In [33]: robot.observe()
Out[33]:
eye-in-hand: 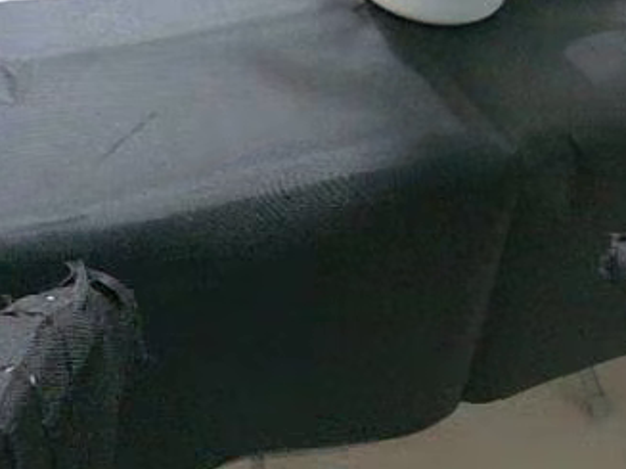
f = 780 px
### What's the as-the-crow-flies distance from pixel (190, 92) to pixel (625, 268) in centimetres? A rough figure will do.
16 centimeters

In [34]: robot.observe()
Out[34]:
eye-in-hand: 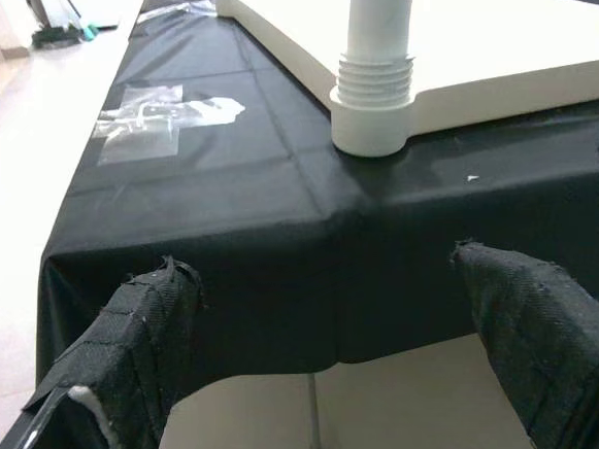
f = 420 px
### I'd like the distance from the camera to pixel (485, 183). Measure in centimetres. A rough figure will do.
24 centimeters

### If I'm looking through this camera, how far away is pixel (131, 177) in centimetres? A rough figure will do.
26 centimeters

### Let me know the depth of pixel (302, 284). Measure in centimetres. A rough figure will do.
23 centimeters

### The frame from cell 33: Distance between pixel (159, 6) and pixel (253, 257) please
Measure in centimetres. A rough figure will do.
10 centimeters

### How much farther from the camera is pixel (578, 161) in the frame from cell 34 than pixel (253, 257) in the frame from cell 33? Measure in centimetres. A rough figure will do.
5 centimeters

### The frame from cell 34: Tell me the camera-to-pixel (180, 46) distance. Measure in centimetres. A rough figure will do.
51 centimeters

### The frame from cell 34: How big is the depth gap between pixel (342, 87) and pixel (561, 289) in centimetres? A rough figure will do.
19 centimeters

